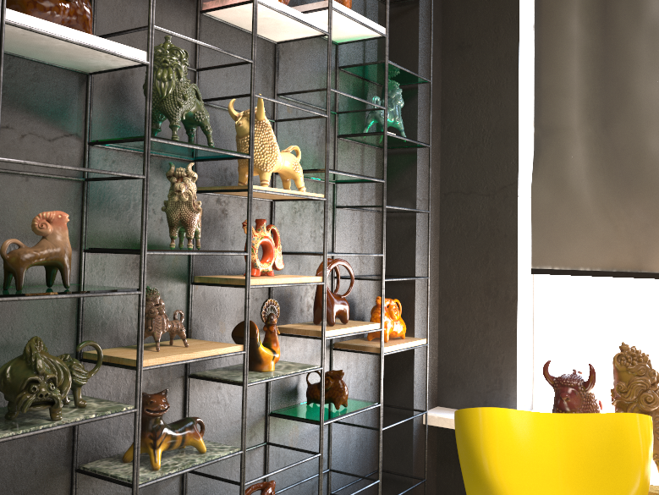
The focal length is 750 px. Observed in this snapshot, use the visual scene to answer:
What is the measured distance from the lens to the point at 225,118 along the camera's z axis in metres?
2.88

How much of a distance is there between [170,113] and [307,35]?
3.05ft

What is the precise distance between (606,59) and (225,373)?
2.42 m

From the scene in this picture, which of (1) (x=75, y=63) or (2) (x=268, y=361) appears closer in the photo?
(1) (x=75, y=63)

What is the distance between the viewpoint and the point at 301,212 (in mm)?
3340

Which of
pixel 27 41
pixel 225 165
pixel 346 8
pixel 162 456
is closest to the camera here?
pixel 27 41

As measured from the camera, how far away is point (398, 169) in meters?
3.98

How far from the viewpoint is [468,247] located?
408 cm

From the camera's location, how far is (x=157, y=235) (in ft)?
8.46

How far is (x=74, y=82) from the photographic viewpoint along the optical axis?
88.8 inches

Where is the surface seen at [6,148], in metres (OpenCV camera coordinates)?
(-0.91, -0.28, 2.06)

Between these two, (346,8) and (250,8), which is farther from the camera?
(346,8)

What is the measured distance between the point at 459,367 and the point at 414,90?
1.50 meters

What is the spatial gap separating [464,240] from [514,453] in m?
1.72

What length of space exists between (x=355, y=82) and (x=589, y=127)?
3.89 feet

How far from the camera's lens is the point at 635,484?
2493 millimetres

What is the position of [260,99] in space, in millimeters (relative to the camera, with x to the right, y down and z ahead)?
(-252, -538, 2685)

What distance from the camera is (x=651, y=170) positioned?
3.58m

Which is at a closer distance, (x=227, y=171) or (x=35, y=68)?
(x=35, y=68)

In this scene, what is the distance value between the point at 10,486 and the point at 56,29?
128cm

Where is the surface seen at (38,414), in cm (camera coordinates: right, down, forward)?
(-79, 45, 201)

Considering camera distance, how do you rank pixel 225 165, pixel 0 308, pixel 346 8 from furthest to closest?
pixel 346 8 → pixel 225 165 → pixel 0 308

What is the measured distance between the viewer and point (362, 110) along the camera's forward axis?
349 centimetres
